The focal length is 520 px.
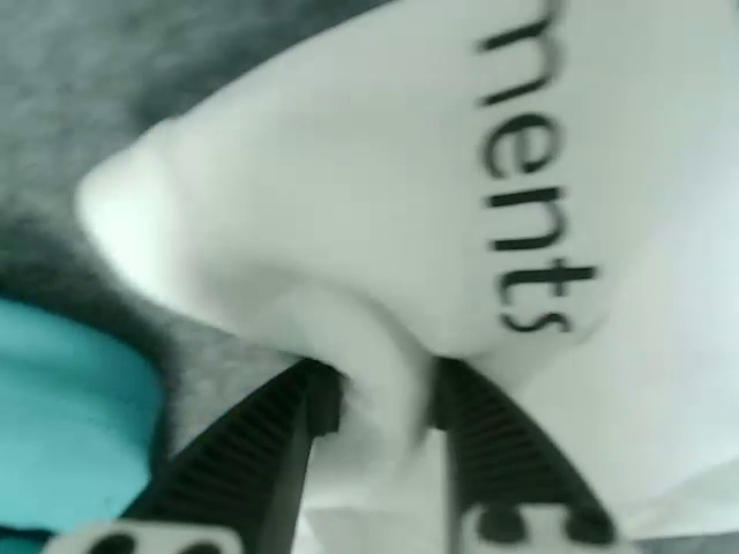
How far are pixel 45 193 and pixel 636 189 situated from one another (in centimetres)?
11.3

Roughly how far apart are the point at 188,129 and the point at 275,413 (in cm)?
5.7

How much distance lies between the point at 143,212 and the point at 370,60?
0.164ft

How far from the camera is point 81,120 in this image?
3.60 inches

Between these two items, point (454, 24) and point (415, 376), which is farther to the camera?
point (415, 376)

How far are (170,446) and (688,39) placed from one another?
0.140 m

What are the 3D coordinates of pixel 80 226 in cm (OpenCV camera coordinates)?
(-5.6, -1.0, 10.1)

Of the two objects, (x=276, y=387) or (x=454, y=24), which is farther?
(x=276, y=387)

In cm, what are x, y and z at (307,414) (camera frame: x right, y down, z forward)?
(-1.3, 3.0, 11.4)

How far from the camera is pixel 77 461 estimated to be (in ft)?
0.345

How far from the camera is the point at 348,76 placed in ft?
0.295

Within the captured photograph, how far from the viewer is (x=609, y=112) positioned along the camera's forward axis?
0.094m

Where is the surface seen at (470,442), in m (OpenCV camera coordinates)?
(0.019, 0.030, 0.096)

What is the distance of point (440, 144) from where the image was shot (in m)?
0.097

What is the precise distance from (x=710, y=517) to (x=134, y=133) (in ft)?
0.576

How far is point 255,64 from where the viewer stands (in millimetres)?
88

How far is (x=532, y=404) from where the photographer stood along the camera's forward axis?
128mm

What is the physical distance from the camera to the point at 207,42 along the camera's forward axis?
86mm

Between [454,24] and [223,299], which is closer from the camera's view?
[454,24]

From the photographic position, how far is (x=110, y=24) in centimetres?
8.4

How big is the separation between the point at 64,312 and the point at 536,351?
10.4cm
